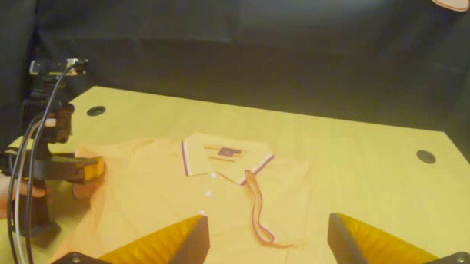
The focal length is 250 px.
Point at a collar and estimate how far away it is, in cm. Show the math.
Position in the image: (215, 154)
Edges: (181, 152), (265, 166)
Span in the image = √((265 − 181)² + (166 − 152)²) = 85 px
Real span ≈ 16.0 cm
Distance = focal length × real span ÷ span in the image = 250 × 16.0 ÷ 85 = 47.1 cm
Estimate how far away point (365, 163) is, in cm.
46.7
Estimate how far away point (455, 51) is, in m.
0.509
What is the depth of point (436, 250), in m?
0.258
